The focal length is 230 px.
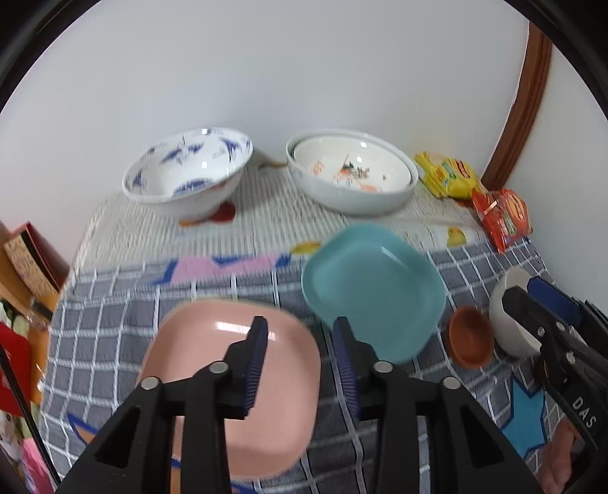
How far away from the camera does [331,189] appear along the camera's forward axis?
0.259 metres

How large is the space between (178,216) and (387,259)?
255 mm

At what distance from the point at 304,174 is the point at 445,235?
0.232 metres

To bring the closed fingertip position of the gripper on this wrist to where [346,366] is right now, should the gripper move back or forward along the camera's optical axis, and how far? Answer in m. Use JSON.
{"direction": "back", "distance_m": 0.046}

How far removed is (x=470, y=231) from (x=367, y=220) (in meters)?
0.204

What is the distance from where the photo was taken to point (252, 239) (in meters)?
0.282

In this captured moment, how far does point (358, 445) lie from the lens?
0.142 m

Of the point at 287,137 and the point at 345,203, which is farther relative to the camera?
the point at 287,137

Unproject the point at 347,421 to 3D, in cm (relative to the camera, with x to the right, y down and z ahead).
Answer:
(4.1, 13.4, 16.4)

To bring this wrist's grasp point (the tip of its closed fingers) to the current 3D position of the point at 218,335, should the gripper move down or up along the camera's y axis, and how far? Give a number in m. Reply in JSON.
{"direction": "down", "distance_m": 0.030}

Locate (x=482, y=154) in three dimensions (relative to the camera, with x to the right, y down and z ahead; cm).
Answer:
(51.9, -31.3, 46.0)

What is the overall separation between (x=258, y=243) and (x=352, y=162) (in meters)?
0.234

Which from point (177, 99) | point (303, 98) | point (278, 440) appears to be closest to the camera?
point (278, 440)

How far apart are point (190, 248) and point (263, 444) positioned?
0.231 meters

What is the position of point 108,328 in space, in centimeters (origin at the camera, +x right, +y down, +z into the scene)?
(-20.8, 7.0, 18.3)

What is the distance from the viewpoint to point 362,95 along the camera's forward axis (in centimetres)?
32.4

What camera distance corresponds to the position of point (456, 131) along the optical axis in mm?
398

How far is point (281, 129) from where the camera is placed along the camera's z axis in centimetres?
35.2

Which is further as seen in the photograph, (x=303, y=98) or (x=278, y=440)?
(x=303, y=98)

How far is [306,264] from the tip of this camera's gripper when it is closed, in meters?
0.104

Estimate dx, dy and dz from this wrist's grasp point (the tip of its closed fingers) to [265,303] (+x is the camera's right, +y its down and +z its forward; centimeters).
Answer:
(-3.5, 0.4, 9.7)

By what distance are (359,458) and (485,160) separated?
0.765m

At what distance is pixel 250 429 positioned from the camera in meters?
0.152

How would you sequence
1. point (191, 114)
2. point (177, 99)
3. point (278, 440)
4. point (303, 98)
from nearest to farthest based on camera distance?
1. point (278, 440)
2. point (177, 99)
3. point (191, 114)
4. point (303, 98)

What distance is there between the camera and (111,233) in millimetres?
272

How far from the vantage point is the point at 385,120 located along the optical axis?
0.367 meters

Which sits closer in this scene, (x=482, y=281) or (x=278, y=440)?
(x=278, y=440)
